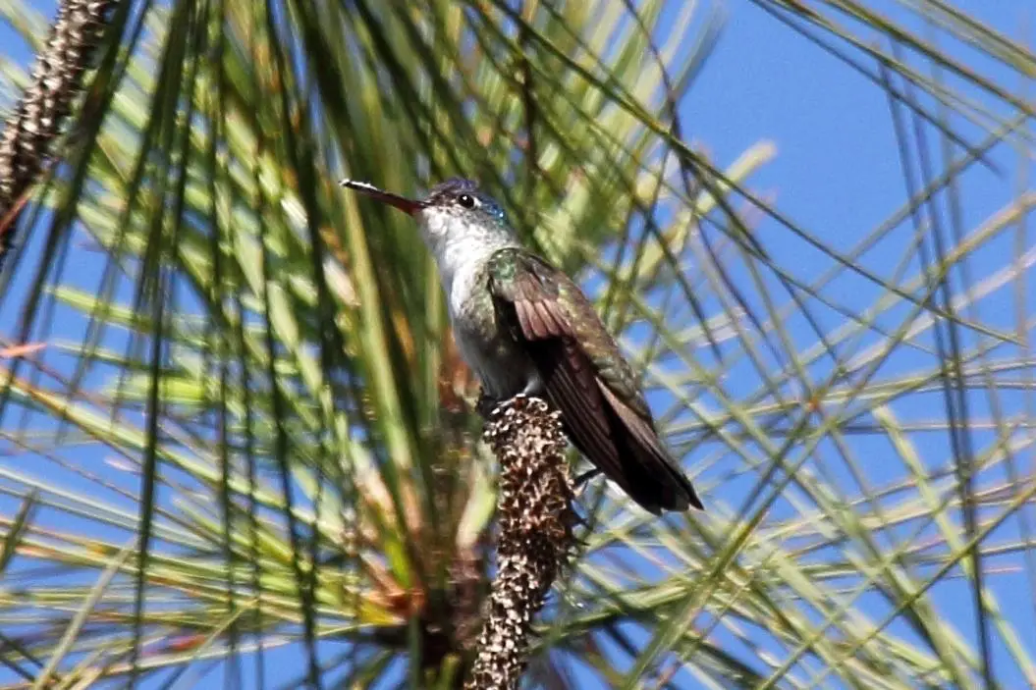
measured distance the hummingbird at 539,340 to the surface at 82,55: 20cm
the hummingbird distance to camera: 59cm
distance from camera to the surface at 181,583: 52cm
depth at the surface at 82,55: 41cm
Distance (the surface at 545,368, the surface at 181,583): 11cm
lens-to-surface at 545,368 distance: 59cm
the surface at 520,452 range from camera: 45cm
